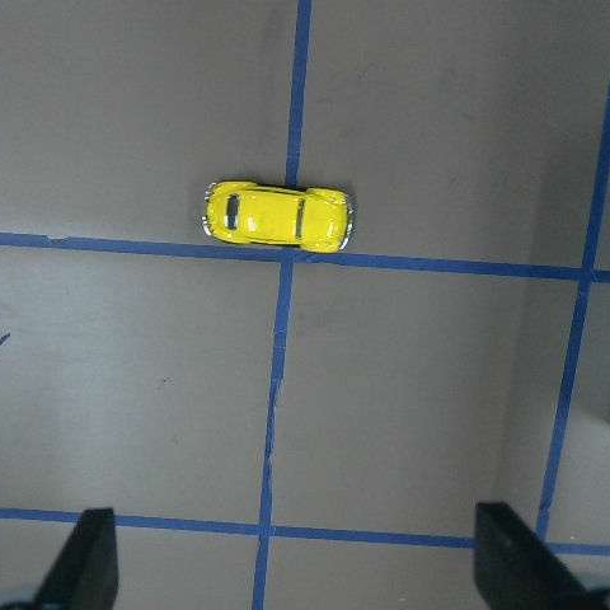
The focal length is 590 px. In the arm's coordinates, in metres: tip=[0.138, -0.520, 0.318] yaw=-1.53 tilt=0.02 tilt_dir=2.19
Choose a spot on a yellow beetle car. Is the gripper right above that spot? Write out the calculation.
Yellow beetle car: at (247, 212)
Going straight down, the gripper lands at: (270, 327)
Gap right in the picture ≈ -0.016 m
Gap up in the picture ≈ 0.092 m
Picture right, in the arm's axes = (cos(yaw), sin(yaw)) = (cos(-1.53), sin(-1.53)) = (0.041, -0.999)
Picture up, in the arm's axes = (-sin(yaw), cos(yaw)) = (0.999, 0.041)
Move = gap right × picture right + gap up × picture up = -0.016 × (0.041, -0.999) + 0.092 × (0.999, 0.041) = (0.091, 0.020) m
Goal = tip + move = (0.138, -0.520) + (0.091, 0.020) = (0.229, -0.500) m
Distance to move = √(0.091² + 0.020²) = 0.093 m
Lined up (within 0.02 m)? 0.093 ≥ 0.02, so no
